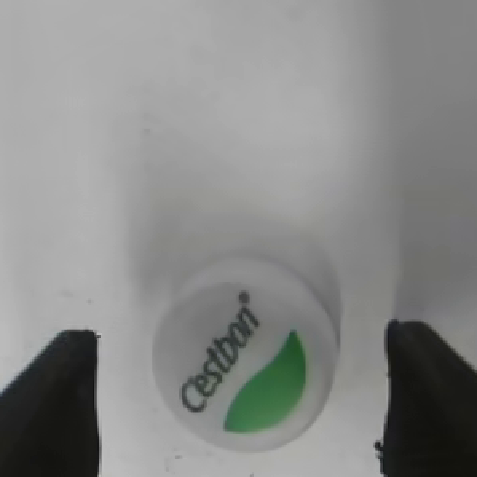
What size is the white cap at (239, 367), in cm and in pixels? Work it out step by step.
Actual size: about 3.2 cm
Endpoints: (191, 433), (304, 280)
Size in the image = sqrt((304 - 191)^2 + (433 - 280)^2) = 190 px
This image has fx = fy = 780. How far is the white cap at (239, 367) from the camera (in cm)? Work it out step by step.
Distance = focal length * actual size / size in the image = 780 * 3.2 / 190 = 13.1 cm
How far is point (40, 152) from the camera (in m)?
0.14
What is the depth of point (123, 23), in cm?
13.6
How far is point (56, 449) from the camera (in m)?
0.10
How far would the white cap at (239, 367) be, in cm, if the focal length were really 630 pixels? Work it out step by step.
Distance = focal length * actual size / size in the image = 630 * 3.2 / 190 = 10.6 cm
